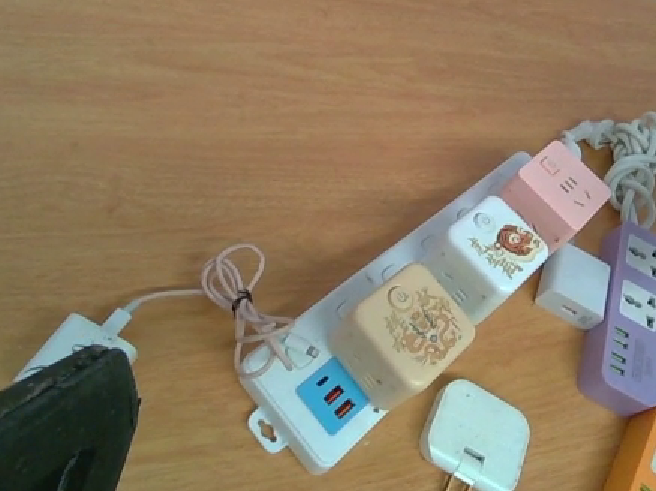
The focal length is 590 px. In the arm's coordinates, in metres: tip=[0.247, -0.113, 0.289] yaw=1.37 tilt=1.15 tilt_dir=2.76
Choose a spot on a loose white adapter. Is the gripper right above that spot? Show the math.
Loose white adapter: pixel (475, 437)
Spot straight below the gripper: below the image
Gap right in the image ≈ 0.148 m
Gap up in the image ≈ 0.064 m
Image right, in the arm's axes = (cos(yaw), sin(yaw)) = (cos(1.37), sin(1.37)) = (0.199, 0.980)
Image up, in the arm's axes = (-sin(yaw), cos(yaw)) = (-0.980, 0.199)
Move = gap right * image right + gap up * image up = 0.148 * (0.199, 0.980) + 0.064 * (-0.980, 0.199) = (-0.033, 0.158) m
Target = tip + move = (0.247, -0.113) + (-0.033, 0.158) = (0.214, 0.045) m
Length of the move = sqrt((-0.033)^2 + 0.158^2) = 0.161 m
Lined up (within 0.02 m)? 0.161 >= 0.02, so no
